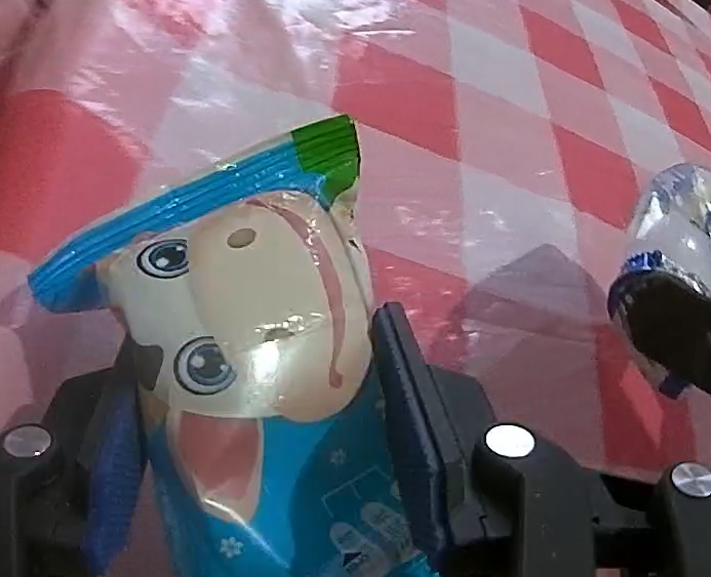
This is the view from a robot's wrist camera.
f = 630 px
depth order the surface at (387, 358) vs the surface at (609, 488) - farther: The surface at (387, 358).
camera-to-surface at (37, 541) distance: 6.6 cm.
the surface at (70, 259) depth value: 10.7 cm.
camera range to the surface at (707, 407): 23.2 cm.
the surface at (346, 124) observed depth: 13.1 cm.
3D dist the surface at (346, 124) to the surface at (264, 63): 10.9 cm.
